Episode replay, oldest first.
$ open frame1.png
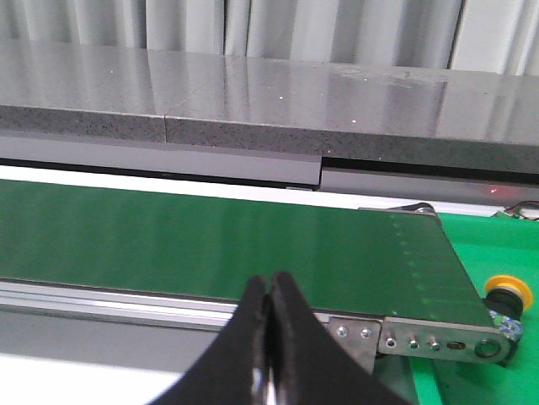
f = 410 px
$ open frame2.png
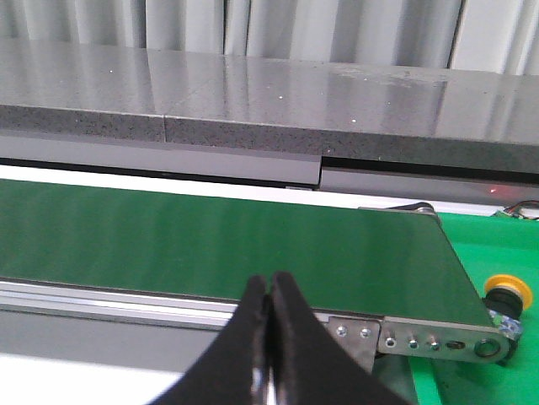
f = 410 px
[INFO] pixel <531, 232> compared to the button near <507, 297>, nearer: the button near <507, 297>
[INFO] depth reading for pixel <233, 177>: 612 millimetres
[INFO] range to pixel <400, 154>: 557 millimetres
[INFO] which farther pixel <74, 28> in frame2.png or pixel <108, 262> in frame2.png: pixel <74, 28> in frame2.png
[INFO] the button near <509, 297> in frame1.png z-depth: 358 millimetres
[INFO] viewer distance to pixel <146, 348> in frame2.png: 332 millimetres
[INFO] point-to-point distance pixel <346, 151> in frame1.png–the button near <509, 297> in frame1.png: 270 millimetres
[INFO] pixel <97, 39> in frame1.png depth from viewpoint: 1153 millimetres
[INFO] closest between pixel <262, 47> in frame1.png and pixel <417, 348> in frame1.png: pixel <417, 348> in frame1.png
